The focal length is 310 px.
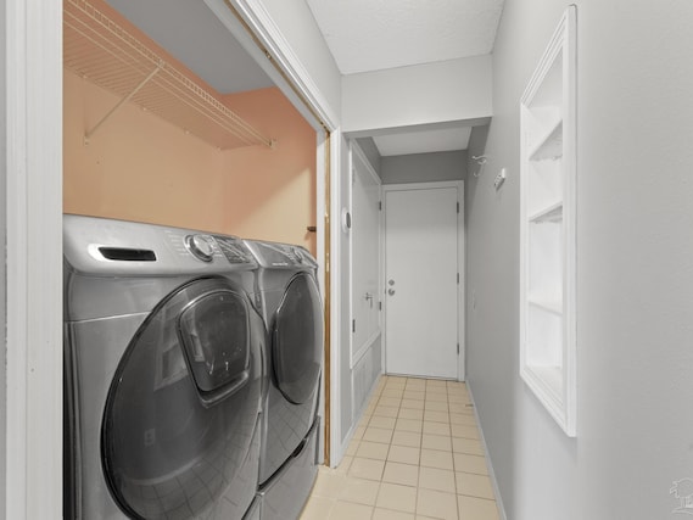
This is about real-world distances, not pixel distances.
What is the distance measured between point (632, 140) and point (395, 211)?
9.58 ft

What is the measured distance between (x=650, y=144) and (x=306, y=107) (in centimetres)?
148

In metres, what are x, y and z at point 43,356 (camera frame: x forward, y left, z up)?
(0.45, 0.44, -0.14)

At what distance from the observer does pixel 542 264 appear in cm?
112

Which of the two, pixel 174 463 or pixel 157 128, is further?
pixel 157 128

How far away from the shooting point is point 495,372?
5.75 feet

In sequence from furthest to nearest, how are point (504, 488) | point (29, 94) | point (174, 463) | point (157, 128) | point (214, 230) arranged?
point (214, 230), point (157, 128), point (504, 488), point (174, 463), point (29, 94)

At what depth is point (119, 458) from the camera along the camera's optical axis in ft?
1.85

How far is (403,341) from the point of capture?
3420 mm

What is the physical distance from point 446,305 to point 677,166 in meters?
3.02

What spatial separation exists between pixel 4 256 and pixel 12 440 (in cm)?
25

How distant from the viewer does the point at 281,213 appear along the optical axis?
2.08m

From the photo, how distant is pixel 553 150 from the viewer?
42.2 inches

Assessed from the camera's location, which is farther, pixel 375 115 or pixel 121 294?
pixel 375 115

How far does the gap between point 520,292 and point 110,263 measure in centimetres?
129

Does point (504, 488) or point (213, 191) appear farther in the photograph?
point (213, 191)

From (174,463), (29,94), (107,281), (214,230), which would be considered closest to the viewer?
(29,94)

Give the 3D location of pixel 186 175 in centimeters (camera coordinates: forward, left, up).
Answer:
(194, 100, 52)

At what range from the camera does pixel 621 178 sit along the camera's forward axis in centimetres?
57

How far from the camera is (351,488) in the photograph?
5.66ft

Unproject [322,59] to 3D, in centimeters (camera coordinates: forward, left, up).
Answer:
(173, 14, 112)

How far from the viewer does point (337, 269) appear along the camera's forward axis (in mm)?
1917

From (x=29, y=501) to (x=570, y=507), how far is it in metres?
1.08
